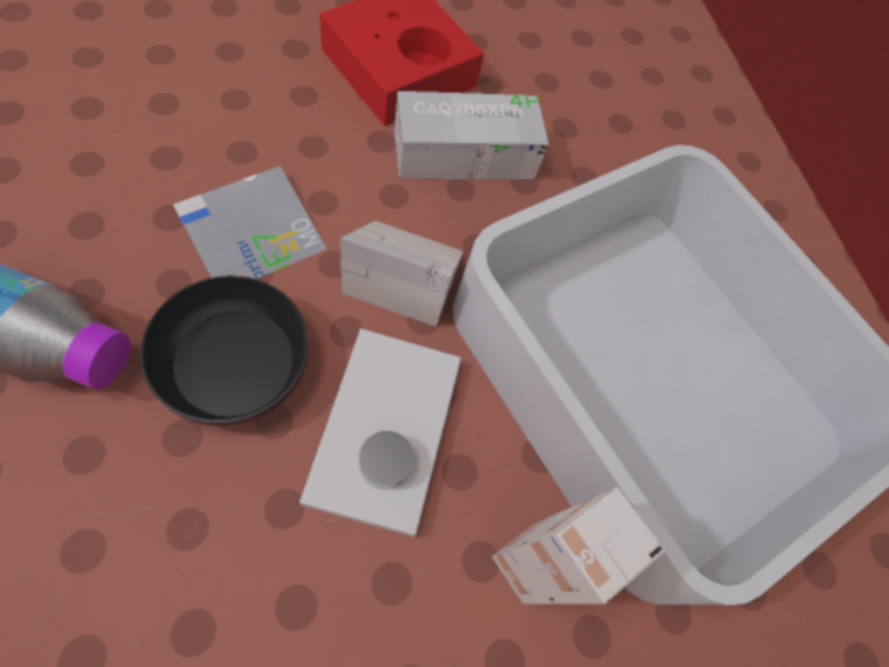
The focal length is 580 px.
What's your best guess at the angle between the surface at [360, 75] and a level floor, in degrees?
Around 90 degrees
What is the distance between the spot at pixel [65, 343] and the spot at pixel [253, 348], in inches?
Around 3 inches
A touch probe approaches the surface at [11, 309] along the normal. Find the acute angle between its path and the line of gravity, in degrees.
Around 1 degree
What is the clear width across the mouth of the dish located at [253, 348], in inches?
Around 3 inches
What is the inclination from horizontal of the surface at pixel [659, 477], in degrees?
Around 0 degrees
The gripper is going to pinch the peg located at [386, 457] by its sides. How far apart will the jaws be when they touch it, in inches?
Around 1 inch
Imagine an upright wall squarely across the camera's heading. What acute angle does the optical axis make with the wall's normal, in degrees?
Around 64 degrees
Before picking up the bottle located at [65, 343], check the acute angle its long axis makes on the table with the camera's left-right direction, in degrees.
Around 20 degrees
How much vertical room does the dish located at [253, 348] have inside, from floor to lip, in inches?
Around 1 inch
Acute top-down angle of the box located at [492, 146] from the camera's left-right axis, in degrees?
Around 6 degrees
